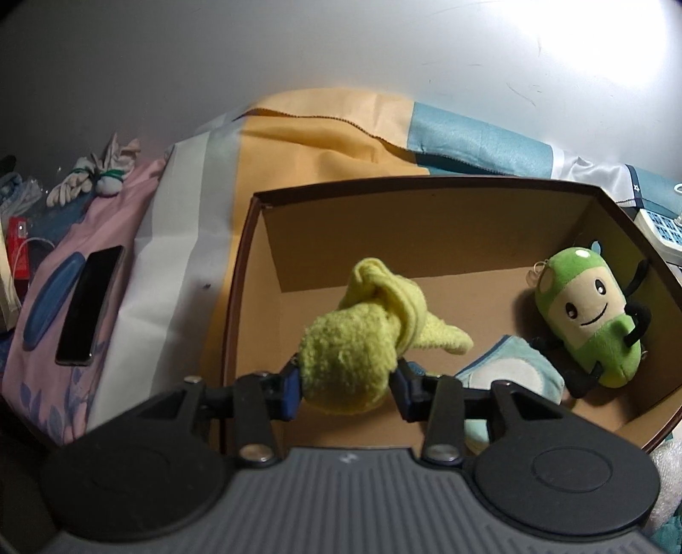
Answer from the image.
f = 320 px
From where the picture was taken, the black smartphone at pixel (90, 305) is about 28.9 cm away.
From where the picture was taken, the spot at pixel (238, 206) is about 33.9 cm away.
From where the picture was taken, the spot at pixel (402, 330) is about 12.2 cm away.
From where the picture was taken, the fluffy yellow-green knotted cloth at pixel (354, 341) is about 11.5 cm away.
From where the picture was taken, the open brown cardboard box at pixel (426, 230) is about 25.8 cm away.
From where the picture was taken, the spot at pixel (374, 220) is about 24.3 cm away.
